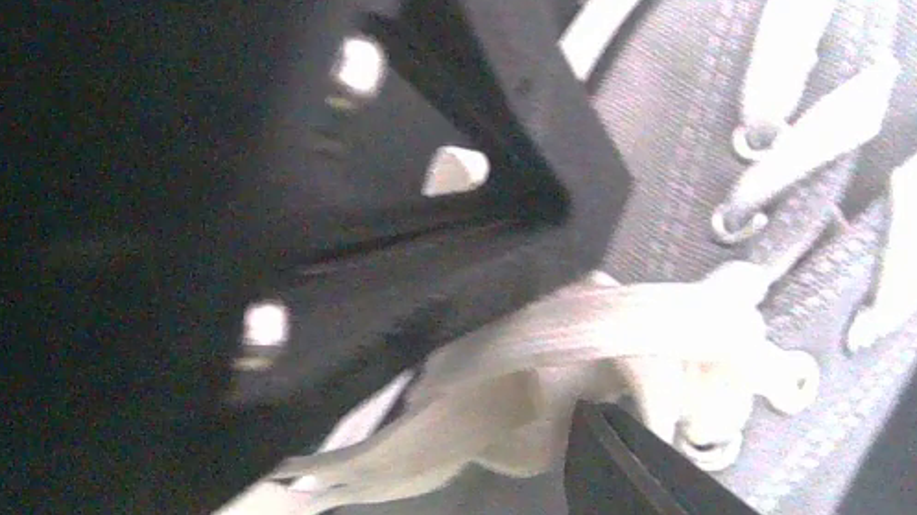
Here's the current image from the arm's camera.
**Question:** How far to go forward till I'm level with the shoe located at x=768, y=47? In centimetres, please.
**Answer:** about 5.9cm

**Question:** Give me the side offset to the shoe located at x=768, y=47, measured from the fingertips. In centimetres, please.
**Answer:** right: 6.9cm

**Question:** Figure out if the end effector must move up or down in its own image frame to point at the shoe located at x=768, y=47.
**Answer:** up

